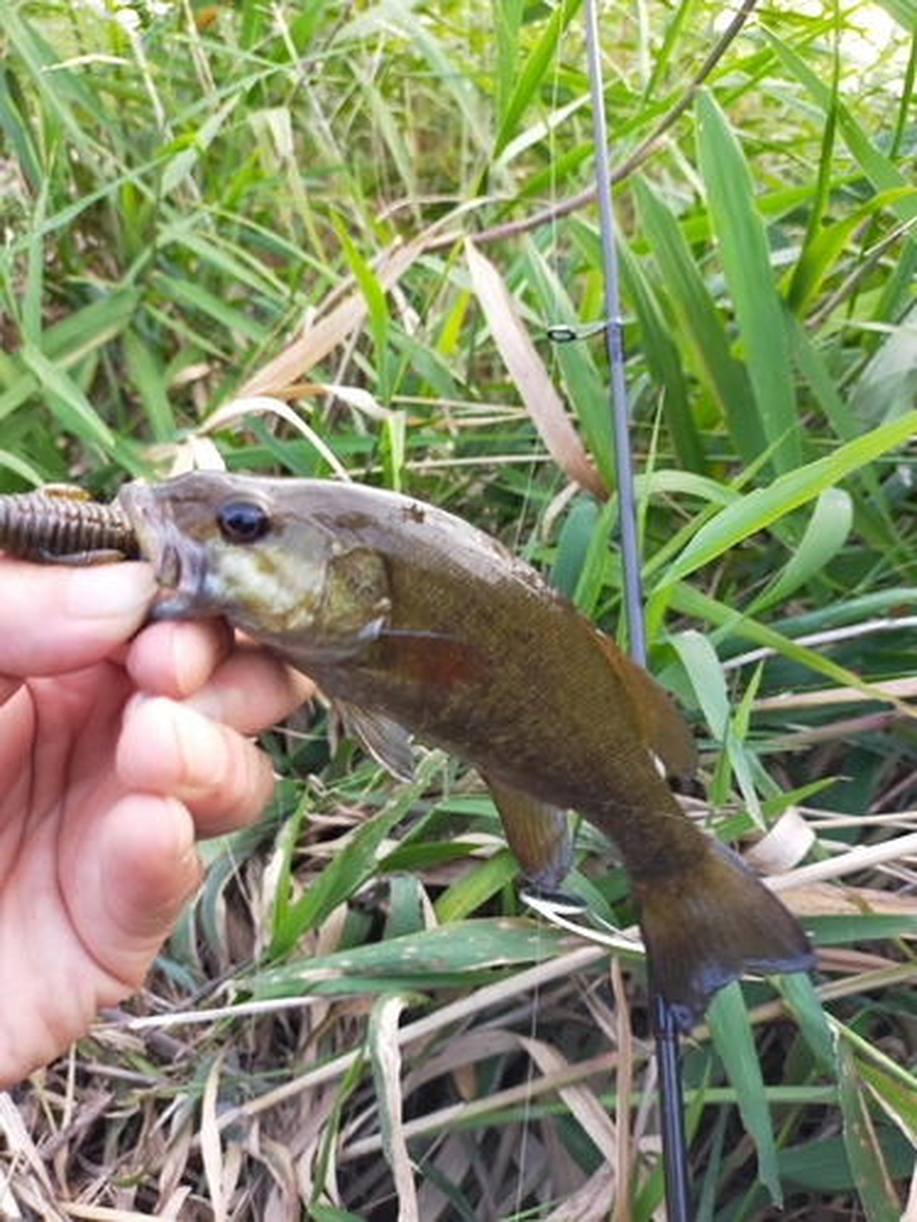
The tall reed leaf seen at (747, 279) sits 0.594 meters from the camera.
